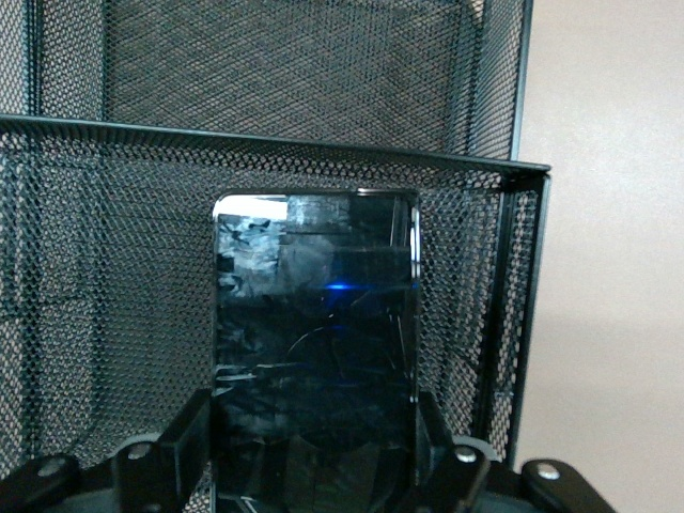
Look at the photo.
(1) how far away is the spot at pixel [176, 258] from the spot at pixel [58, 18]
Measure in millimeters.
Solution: Roughly 152 mm in a straight line.
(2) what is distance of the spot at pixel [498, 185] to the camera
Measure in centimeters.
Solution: I'd estimate 16.0 cm.
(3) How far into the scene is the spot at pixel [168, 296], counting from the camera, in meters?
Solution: I'd estimate 0.283 m.
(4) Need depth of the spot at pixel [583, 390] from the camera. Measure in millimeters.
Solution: 305 mm or so.
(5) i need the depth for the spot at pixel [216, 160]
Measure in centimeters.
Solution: About 15.6 cm.
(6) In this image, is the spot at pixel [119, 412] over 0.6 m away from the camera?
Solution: Nope
